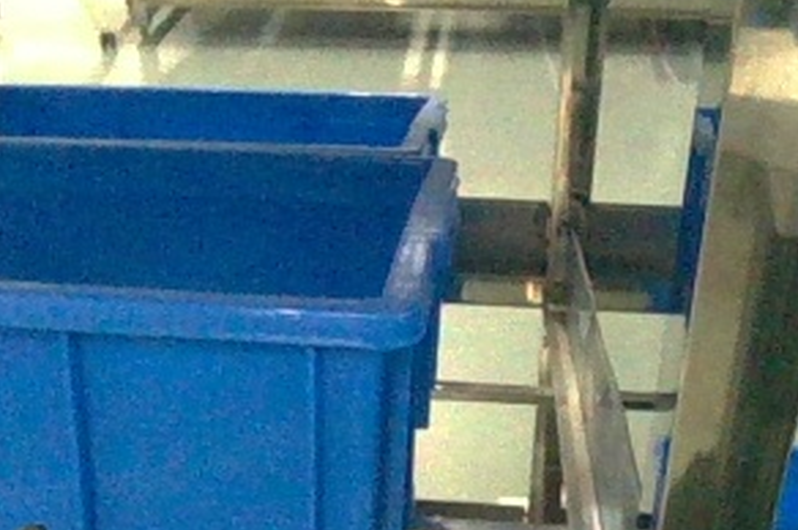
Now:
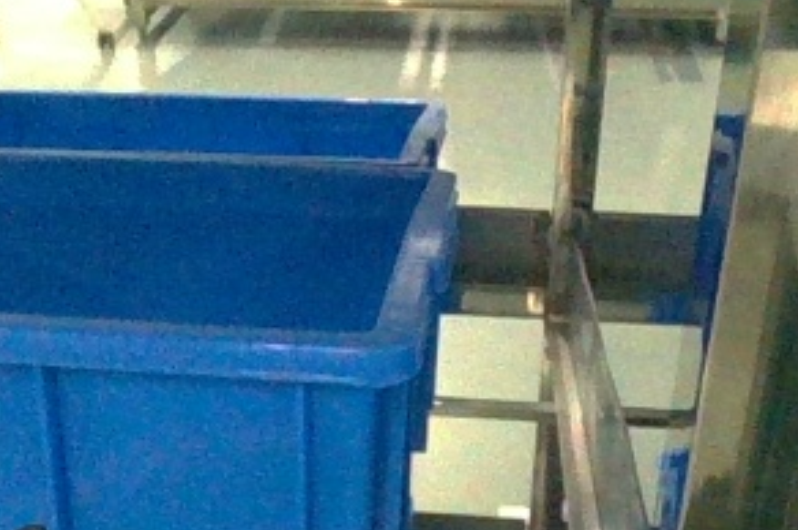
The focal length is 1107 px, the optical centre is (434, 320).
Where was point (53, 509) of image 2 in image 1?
[76, 468]
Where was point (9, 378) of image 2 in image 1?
[34, 343]
